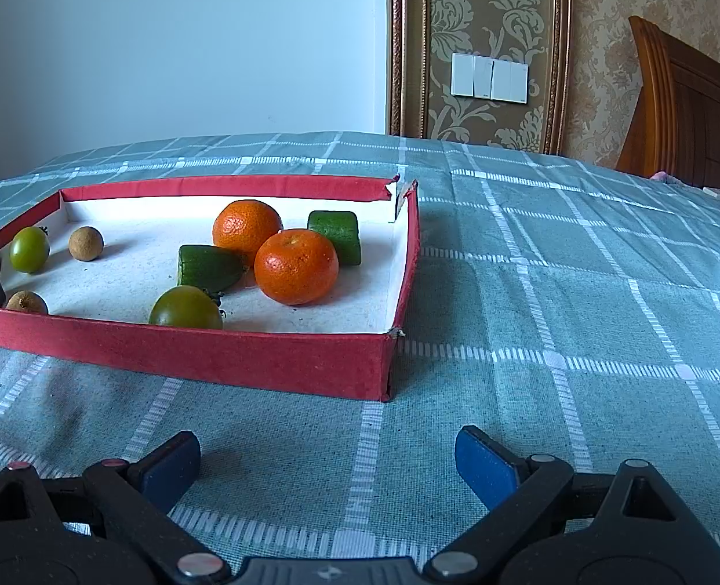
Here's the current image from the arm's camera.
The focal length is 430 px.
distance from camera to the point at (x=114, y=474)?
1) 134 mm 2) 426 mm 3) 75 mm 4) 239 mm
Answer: 3) 75 mm
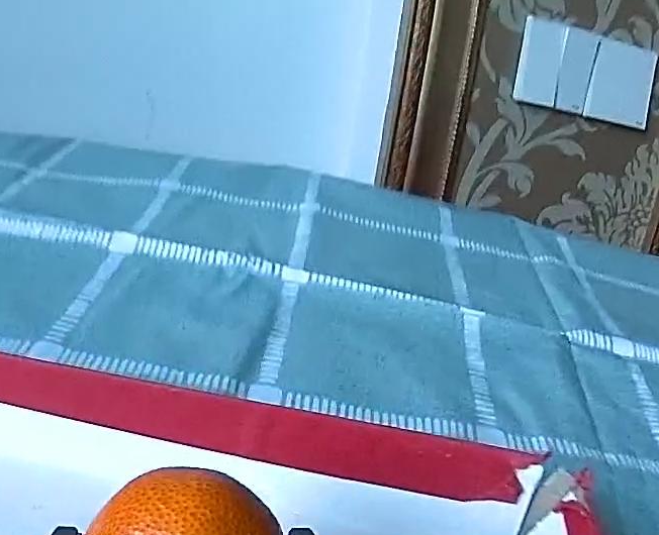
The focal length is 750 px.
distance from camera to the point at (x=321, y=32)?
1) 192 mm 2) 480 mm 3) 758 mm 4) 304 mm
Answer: 3) 758 mm
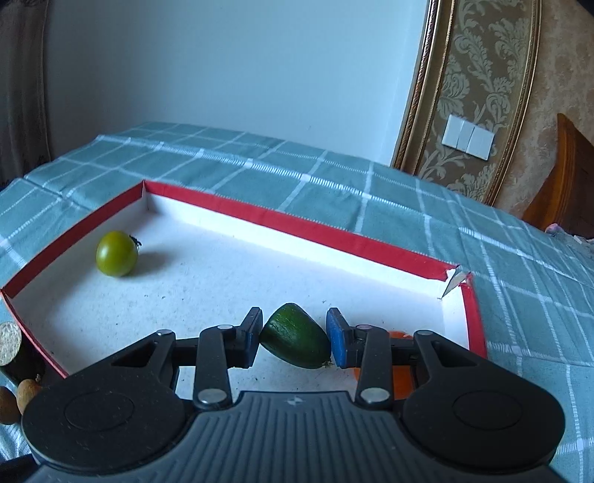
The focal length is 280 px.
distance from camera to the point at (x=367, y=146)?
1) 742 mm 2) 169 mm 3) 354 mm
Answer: 1) 742 mm
